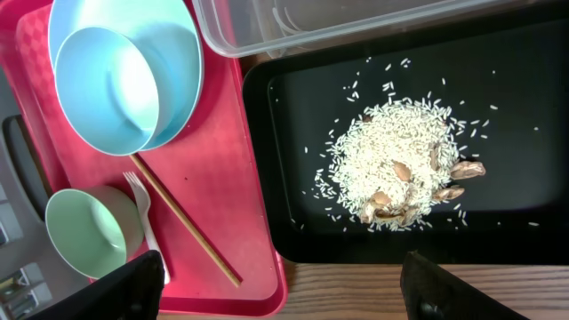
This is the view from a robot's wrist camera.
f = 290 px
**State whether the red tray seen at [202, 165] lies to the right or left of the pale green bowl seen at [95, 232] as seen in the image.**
Right.

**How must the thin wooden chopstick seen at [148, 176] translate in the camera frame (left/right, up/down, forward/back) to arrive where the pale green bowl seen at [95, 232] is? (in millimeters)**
97 millimeters to the left, then 79 millimeters down, then 51 millimeters forward.

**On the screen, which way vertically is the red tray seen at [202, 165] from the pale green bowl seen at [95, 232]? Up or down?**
Up.

